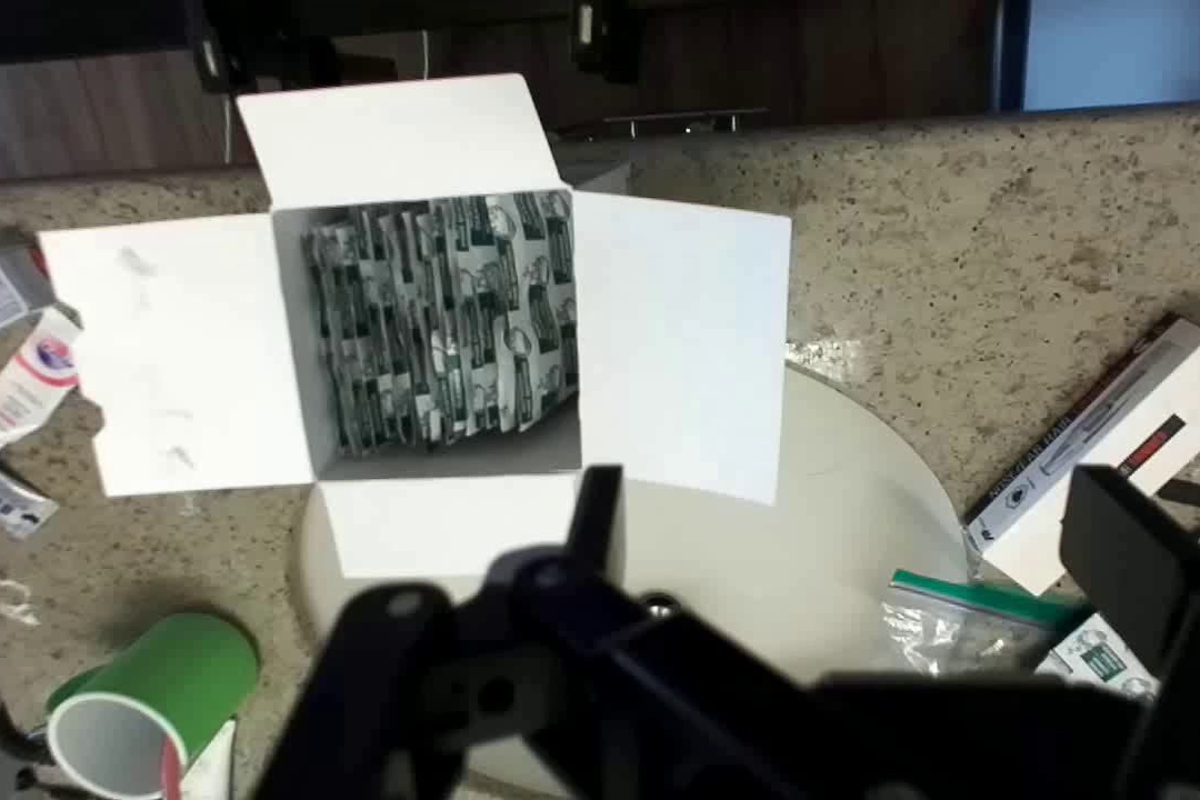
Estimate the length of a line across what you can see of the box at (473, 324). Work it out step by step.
Physical span ≈ 23.3 cm
Opposite edges: (77, 360), (786, 297)
Apparent span = √((786 - 77)² + (360 - 297)²) = 712 px
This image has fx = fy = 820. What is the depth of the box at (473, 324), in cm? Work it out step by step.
Distance from the camera = focal length · physical span / apparent span = 820 · 23.3 / 712 = 26.8 cm
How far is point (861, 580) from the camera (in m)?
0.49
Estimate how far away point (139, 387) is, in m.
0.28
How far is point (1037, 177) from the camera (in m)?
0.40
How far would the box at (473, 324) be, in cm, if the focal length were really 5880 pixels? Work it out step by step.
Distance from the camera = focal length · physical span / apparent span = 5880 · 23.3 / 712 = 192.4 cm
